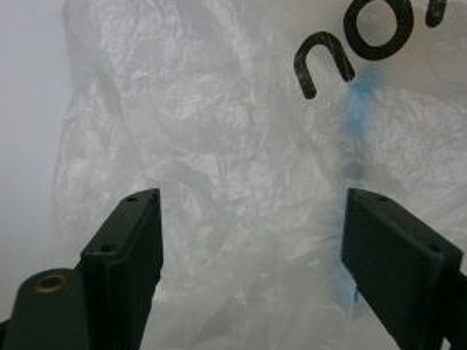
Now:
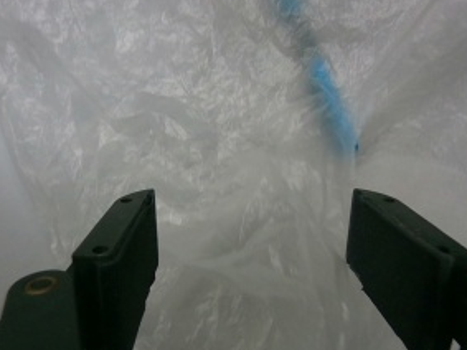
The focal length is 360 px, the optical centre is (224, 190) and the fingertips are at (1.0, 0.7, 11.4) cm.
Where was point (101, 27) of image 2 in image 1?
[168, 90]
